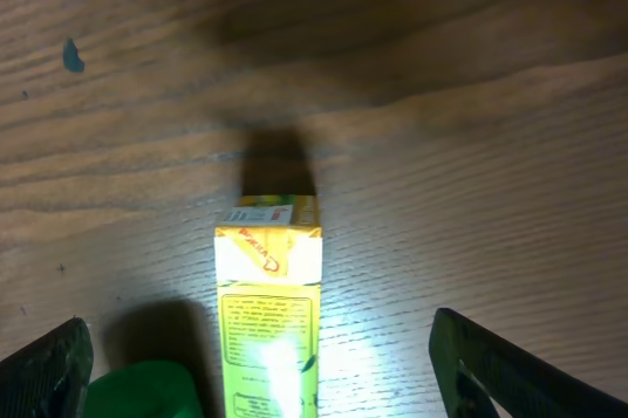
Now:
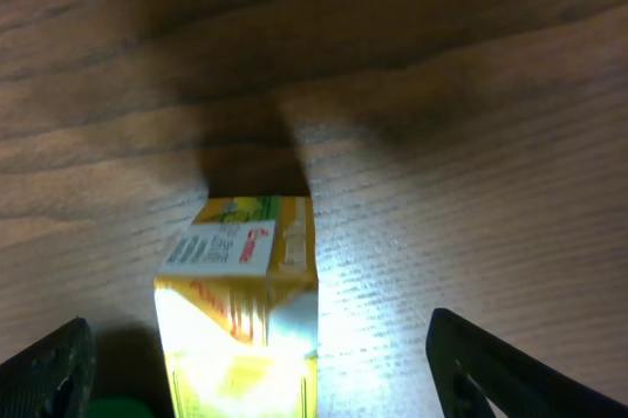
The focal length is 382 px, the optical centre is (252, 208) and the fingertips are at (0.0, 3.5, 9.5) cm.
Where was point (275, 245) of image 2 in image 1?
[293, 215]
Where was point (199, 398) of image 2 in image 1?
[238, 315]
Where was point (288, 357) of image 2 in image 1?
[301, 284]
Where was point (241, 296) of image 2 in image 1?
[271, 241]
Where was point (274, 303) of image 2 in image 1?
[293, 246]
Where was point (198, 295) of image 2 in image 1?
[244, 240]
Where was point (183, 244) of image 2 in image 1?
[231, 214]
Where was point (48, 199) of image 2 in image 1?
[122, 194]
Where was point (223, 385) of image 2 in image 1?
[255, 306]
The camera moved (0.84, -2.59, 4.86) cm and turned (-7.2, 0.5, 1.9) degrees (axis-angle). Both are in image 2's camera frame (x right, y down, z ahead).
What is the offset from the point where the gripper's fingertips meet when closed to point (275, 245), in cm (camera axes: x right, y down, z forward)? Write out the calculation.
Match in image 1: (293, 215)
Lens distortion: small
With the camera's turn undone = (293, 215) rotated by (7.2, -0.5, -1.9) degrees = (289, 166)
Disparity in y = 166 − 245 = -79 px
Pixels from centre = 166 − 208 = -42 px
Depth = (focal length × move down − pixels from centre × move ahead) / disparity = (382 × (-2.59) − (-42) × 4.86) / (-79) = (-989.38 − (-204.12)) / (-79) = -785.26 / (-79) = 9.9 cm
Right of the camera = (x − centre x) × depth / focal length = (275 − 252) × 9.9 / 382 = 0.6 cm
Down from the camera = (y − centre y) × depth / focal length = (245 − 208) × 9.9 / 382 = 1.0 cm
Offset = (right, down, depth) − fingertips = (0.6, 1.0, 9.9) − (0.0, 3.5, 9.5) = (0.6, -2.5, 0.4) cm
Between the fingers? no
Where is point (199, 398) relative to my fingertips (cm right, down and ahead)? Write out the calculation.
Match in image 1: (238, 315)
Lens distortion: small
With the camera's turn undone = (238, 315) rotated by (7.2, -0.5, -1.9) degrees = (238, 265)
Disparity in y = 265 − 398 = -133 px
Pixels from centre = 265 − 208 = 57 px
Depth = (focal length × move down − pixels from centre × move ahead) / disparity = (382 × (-2.59) − 57 × 4.86) / (-133) = (-989.38 − 277.02) / (-133) = -1266.4 / (-133) = 9.5 cm
Right of the camera = (x − centre x) × depth / focal length = (199 − 252) × 9.5 / 382 = -1.3 cm
Down from the camera = (y − centre y) × depth / focal length = (398 − 208) × 9.5 / 382 = 4.7 cm
Offset = (right, down, depth) − fingertips = (-1.3, 4.7, 9.5) − (0.0, 3.5, 9.5) = (-1.3, 1.2, 0.0) cm
Between the fingers? maybe
